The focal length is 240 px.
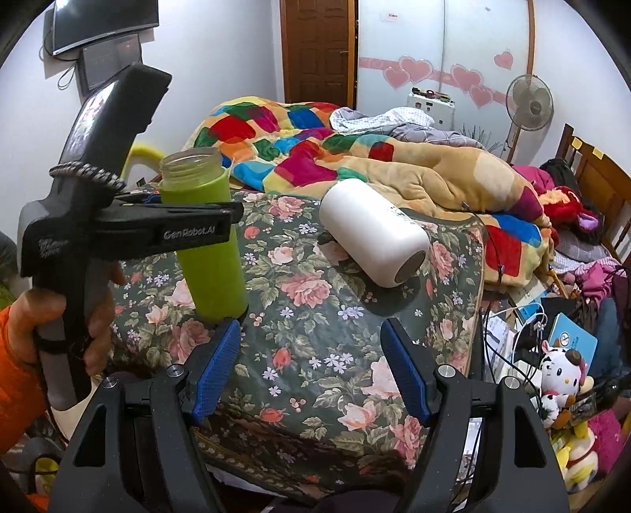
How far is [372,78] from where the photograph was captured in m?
1.548

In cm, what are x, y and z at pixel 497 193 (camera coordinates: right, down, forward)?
(49.1, -17.6, 47.1)

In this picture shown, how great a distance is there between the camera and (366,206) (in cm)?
26.6

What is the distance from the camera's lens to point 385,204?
0.864 ft

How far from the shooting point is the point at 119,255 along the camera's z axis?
3.28 inches

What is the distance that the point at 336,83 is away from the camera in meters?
2.127

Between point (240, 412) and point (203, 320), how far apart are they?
11.8 cm

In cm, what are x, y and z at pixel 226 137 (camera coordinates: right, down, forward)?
(-27.6, -42.3, 72.5)

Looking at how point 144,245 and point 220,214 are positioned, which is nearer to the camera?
point 144,245

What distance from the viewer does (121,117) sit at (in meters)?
0.073

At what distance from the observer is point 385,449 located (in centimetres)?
17.2

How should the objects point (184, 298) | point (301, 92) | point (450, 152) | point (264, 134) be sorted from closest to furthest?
point (184, 298), point (450, 152), point (264, 134), point (301, 92)

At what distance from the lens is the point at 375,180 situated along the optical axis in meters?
0.626

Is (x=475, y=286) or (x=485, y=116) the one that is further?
(x=485, y=116)

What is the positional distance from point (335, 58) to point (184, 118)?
172.2 centimetres

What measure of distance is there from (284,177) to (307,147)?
6.92 inches

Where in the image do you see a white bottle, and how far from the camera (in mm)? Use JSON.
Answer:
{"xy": [374, 232], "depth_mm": 248}

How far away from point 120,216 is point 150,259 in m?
0.324
